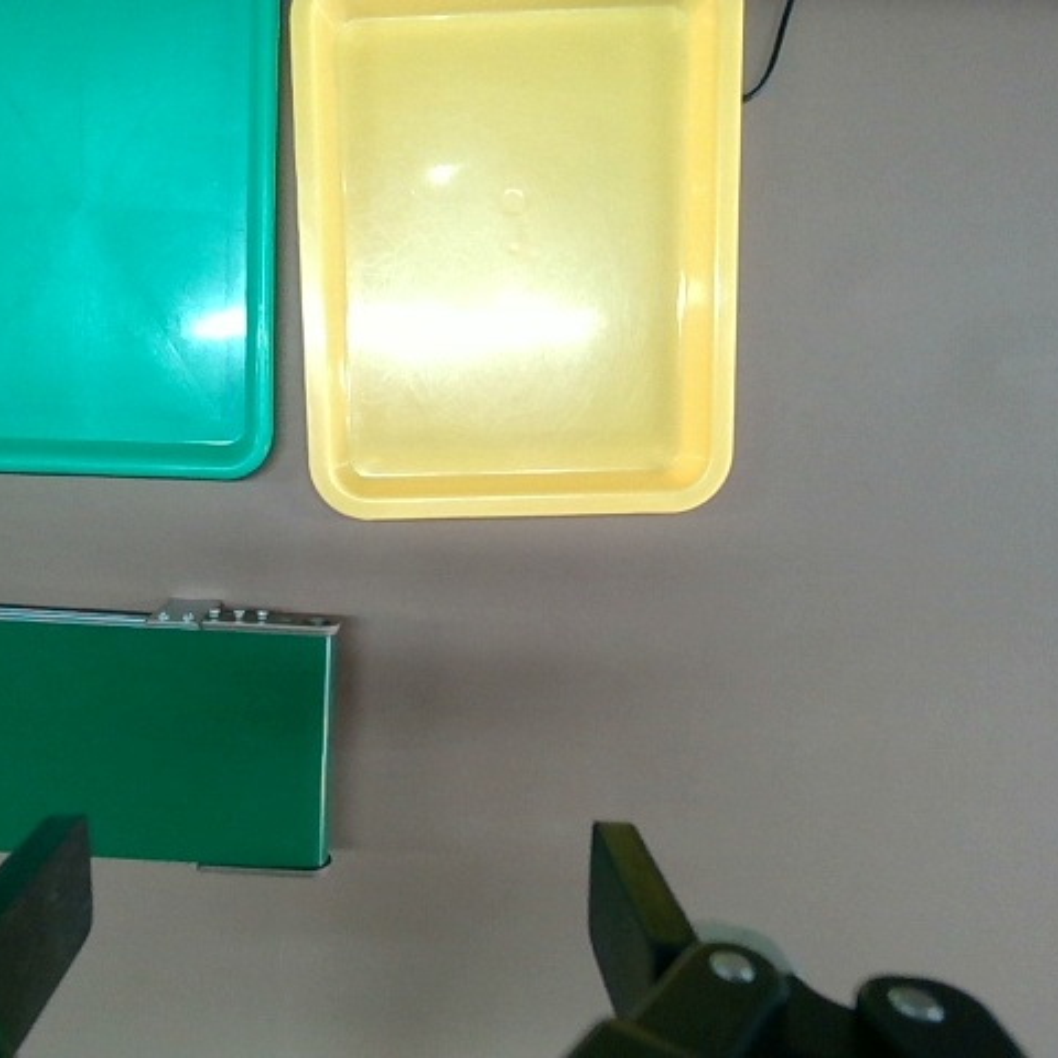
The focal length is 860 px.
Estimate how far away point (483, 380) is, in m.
0.553
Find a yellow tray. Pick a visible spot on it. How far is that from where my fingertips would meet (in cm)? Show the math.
Where the fingertips would meet: at (348, 843), depth ≈ 16.4 cm
Yellow tray: at (519, 164), depth ≈ 53.5 cm
Forward = object depth − fingertip depth = 53.5 − 16.4 = 37.1 cm
Right of the fingertips ≈ 8.3 cm
Down from the fingertips ≈ -29.1 cm
Total distance = √(forward² + right² + down²) = √(37.1² + 8.3² + (-29.1)²) = 47.9 cm
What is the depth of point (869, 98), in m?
0.526
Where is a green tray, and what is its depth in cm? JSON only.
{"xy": [73, 153], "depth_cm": 53.9}
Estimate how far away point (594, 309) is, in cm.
54.5
